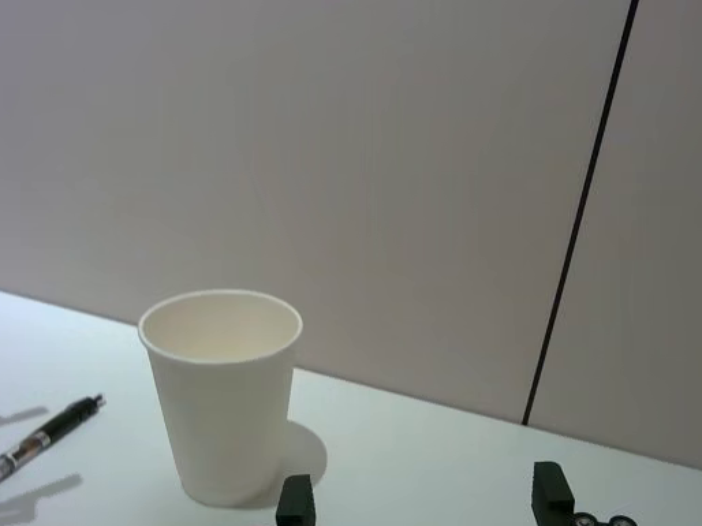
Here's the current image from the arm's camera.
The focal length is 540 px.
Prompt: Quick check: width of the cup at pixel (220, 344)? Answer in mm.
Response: 72 mm

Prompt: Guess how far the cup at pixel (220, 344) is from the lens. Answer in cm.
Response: 34.8 cm

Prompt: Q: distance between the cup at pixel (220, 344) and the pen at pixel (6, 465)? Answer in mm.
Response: 151 mm

